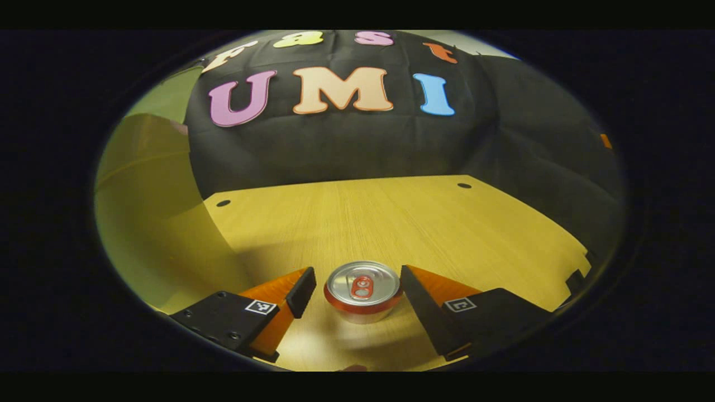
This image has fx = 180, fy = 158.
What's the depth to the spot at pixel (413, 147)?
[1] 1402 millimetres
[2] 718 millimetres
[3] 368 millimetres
[2] 718 millimetres

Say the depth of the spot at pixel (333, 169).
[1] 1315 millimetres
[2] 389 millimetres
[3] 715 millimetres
[3] 715 millimetres

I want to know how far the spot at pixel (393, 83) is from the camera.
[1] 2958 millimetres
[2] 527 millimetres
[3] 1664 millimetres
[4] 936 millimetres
[2] 527 millimetres

